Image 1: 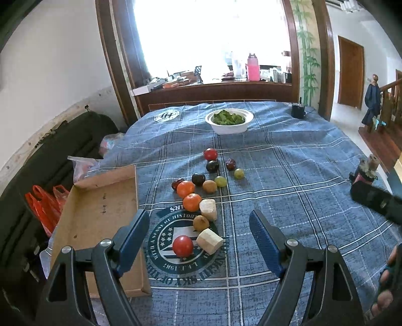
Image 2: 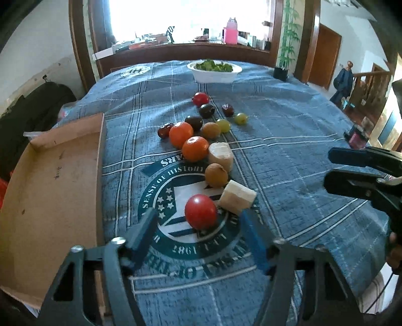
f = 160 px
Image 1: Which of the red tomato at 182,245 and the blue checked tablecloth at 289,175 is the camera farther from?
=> The blue checked tablecloth.
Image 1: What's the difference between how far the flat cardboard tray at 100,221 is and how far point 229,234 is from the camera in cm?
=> Around 4.0cm.
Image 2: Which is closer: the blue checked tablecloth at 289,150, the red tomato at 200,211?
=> The red tomato.
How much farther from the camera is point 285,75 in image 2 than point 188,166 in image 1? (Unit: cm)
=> 8.0cm.
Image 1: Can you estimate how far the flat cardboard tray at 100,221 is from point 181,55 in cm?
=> Around 125.6cm.
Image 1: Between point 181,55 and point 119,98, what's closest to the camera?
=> Point 181,55.
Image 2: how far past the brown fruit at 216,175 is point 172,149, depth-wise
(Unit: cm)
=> Around 5.4cm.
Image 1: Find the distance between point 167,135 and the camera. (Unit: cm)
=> Around 49.5cm.
